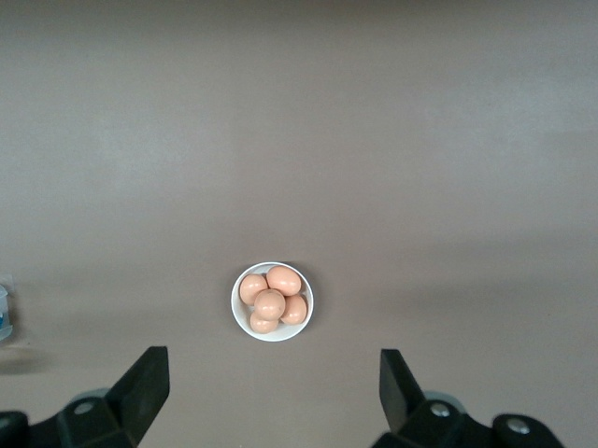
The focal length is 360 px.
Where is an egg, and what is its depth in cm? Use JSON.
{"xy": [283, 279], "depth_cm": 50.9}
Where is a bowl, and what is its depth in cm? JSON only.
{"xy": [285, 331], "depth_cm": 53.0}
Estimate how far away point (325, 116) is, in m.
0.530
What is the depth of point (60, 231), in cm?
56.4
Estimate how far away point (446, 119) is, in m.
0.525
